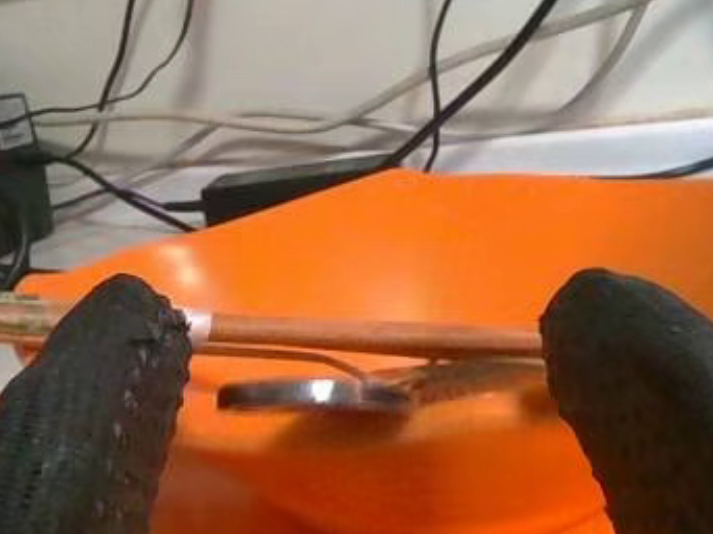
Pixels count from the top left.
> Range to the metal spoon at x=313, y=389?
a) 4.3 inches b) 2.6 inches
a
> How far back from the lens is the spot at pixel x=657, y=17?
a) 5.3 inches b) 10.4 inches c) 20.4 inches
c
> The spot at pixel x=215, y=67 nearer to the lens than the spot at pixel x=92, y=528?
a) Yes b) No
b
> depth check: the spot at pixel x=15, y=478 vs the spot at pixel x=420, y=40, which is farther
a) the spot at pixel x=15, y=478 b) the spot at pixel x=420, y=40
b
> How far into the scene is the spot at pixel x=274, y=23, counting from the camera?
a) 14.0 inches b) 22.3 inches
b
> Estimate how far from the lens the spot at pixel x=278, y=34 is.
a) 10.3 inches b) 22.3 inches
b
